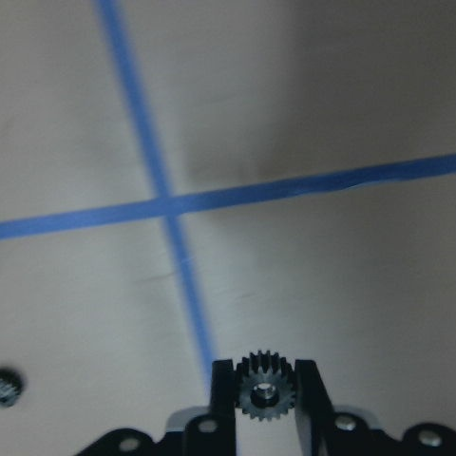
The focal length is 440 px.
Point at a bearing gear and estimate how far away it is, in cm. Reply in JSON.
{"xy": [263, 374], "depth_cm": 14.3}
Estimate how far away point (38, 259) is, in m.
0.244
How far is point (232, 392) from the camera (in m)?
0.135
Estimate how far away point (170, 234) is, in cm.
23.7
